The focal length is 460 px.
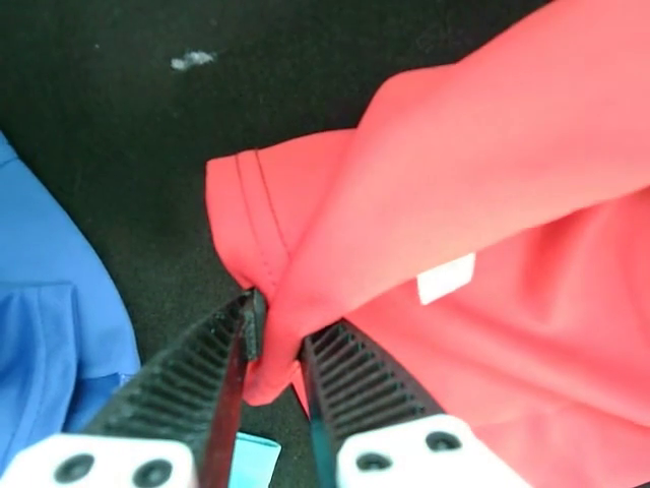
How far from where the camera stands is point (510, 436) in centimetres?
18.9

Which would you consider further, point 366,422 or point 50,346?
point 50,346

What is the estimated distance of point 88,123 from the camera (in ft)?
0.68

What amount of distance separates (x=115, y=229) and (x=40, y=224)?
0.03 meters

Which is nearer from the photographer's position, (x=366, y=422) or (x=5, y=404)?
(x=366, y=422)

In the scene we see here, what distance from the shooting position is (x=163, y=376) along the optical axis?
0.10 metres

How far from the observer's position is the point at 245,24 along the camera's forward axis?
20.0cm

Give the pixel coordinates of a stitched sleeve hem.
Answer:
[254, 218]

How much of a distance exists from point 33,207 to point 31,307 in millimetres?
45

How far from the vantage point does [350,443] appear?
0.08 meters

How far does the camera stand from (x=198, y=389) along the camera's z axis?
0.09 m

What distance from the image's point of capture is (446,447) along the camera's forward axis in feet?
0.27

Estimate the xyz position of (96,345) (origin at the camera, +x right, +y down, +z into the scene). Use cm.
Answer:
(-10.3, 4.3, 20.9)

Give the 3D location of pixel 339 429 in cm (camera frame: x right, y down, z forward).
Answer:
(0.3, 3.4, 8.7)

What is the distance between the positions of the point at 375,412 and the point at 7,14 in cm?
23.6

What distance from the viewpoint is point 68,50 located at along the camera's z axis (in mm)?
206

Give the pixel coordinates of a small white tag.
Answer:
(446, 278)

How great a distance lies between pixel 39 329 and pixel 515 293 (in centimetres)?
20.7
